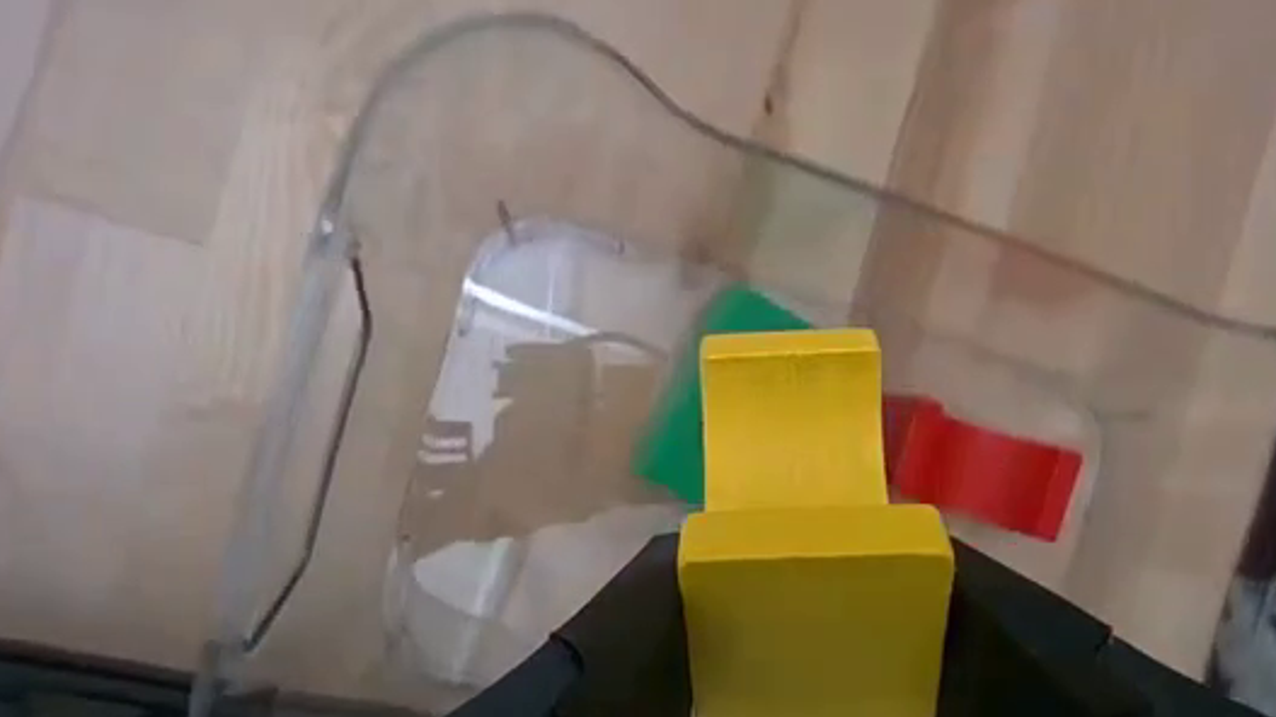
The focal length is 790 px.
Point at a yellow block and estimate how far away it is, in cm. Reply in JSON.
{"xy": [809, 594], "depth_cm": 8.4}
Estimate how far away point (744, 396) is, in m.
0.097
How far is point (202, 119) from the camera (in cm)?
21.2
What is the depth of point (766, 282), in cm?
25.3
